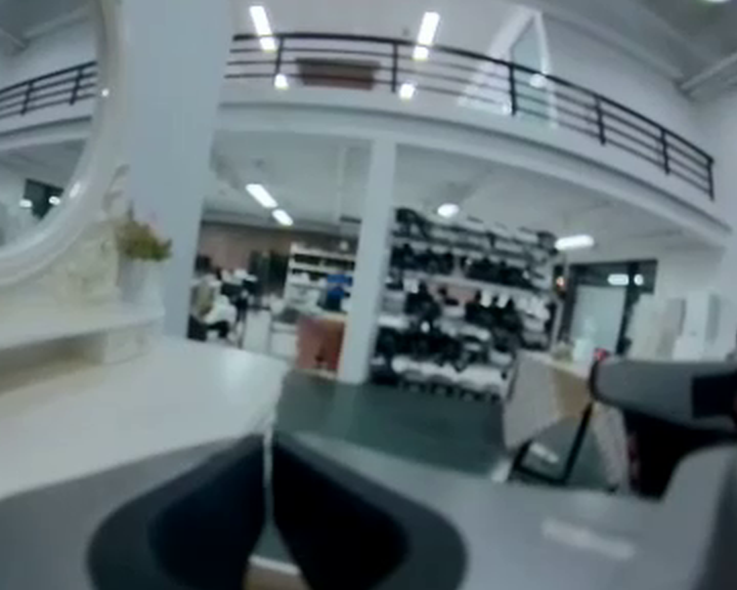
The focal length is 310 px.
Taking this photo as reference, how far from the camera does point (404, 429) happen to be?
7.328 feet

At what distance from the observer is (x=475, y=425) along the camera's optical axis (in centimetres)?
254.0

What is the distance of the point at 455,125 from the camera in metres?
2.831

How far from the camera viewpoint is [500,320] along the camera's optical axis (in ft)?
10.700

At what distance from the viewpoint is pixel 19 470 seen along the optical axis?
0.148 meters

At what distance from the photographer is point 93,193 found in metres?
0.414

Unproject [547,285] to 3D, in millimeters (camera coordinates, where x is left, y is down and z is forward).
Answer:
(-1936, -88, 3367)

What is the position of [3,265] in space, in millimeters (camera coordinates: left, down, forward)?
(518, -42, 245)

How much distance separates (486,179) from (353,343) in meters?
2.416

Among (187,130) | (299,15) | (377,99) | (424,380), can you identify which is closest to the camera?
(187,130)

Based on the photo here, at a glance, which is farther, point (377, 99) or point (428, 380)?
point (428, 380)

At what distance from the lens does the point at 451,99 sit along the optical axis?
318.4 centimetres

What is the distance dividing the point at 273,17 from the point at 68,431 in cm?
560.7

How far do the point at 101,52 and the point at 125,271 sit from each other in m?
0.497

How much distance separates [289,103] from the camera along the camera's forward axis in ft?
8.496

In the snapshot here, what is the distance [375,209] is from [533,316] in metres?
2.000

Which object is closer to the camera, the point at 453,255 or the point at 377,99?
the point at 377,99

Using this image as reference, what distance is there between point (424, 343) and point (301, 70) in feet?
10.084

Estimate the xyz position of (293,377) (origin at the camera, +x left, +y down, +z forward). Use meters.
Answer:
(0.654, 0.769, 2.738)

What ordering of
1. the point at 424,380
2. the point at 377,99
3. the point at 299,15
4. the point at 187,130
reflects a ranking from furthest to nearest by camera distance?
the point at 299,15
the point at 424,380
the point at 377,99
the point at 187,130

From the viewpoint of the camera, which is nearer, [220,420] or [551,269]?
[220,420]

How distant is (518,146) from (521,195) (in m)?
1.050

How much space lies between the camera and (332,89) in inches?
103.69
